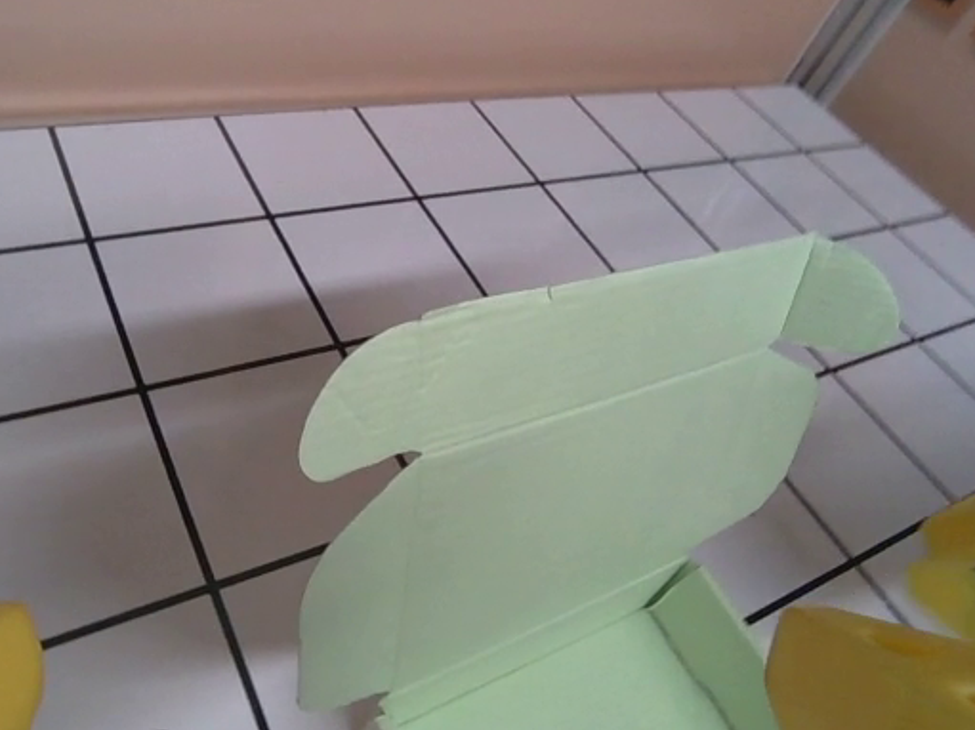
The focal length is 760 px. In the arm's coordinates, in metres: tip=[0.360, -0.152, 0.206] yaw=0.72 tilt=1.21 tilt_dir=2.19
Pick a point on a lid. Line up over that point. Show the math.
Lid: at (588, 479)
Spot straight below the gripper: below the image
Error right in the image ≈ 0.082 m
Error up in the image ≈ 0.094 m
Image right, in the arm's axes = (cos(yaw), sin(yaw)) = (cos(0.72), sin(0.72)) = (0.752, 0.659)
Image up, in the arm's axes = (-sin(yaw), cos(yaw)) = (-0.659, 0.752)
Move = error right * image right + error up * image up = 0.082 * (0.752, 0.659) + 0.094 * (-0.659, 0.752) = (0.000, 0.125) m
Goal = tip + move = (0.360, -0.152) + (0.000, 0.125) = (0.360, -0.027) m
Length of the move = sqrt(0.000^2 + 0.125^2) = 0.125 m
Lined up before the move (within 0.02 m)? 0.125 >= 0.02, so no
